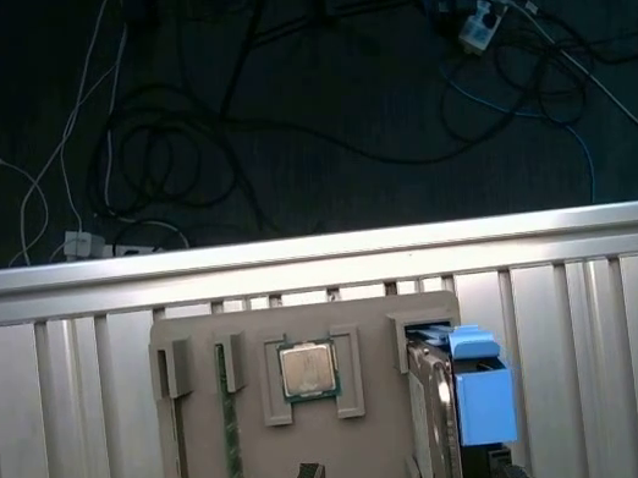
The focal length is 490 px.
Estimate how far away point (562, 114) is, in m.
1.197
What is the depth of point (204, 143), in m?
1.165
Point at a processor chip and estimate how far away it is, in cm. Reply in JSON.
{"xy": [308, 367], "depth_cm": 31.1}
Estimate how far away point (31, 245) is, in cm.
115.5
